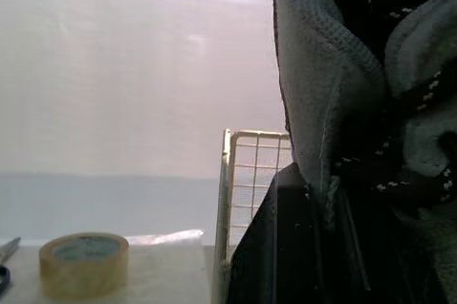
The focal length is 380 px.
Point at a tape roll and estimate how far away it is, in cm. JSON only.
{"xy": [83, 263], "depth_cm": 44.8}
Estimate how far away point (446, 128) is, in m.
0.064
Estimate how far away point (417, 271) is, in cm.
6.0
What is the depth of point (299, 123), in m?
0.073
